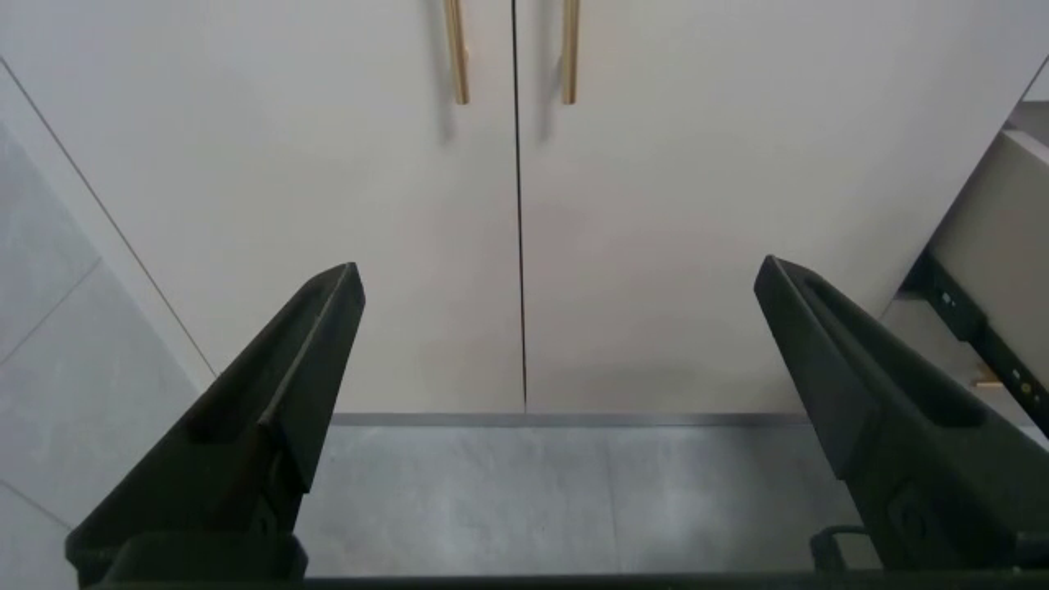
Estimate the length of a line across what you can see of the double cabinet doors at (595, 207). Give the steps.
Real span: about 69.8 cm
Opposite edges: (105, 207), (948, 207)
Span in pixels = 948 - 105 = 843 px
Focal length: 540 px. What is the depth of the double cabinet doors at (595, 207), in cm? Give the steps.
Distance from the camera = focal length * real span / span in pixels = 540 * 69.8 / 843 = 44.7 cm
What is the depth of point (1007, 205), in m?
0.434
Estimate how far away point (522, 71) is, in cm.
35.6
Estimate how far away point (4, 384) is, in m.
0.414
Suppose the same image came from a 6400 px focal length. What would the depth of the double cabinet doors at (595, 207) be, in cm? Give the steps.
Distance from the camera = focal length * real span / span in pixels = 6400 * 69.8 / 843 = 529.9 cm
